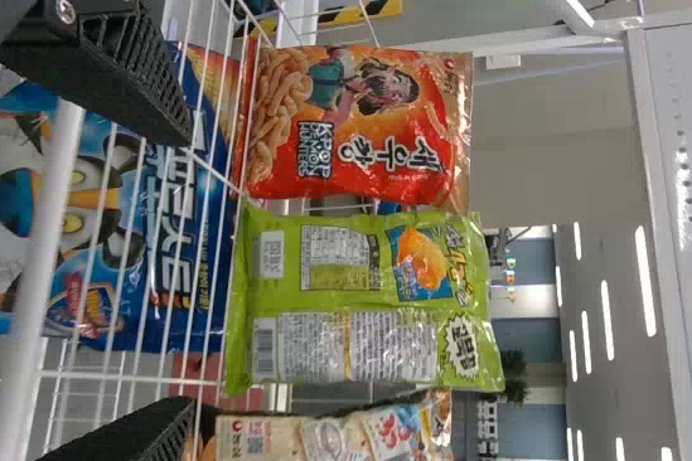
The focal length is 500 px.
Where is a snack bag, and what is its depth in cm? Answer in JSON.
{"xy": [357, 120], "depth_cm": 43.7}
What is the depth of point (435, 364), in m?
0.41
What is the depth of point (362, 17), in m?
1.93
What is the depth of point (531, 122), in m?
1.64
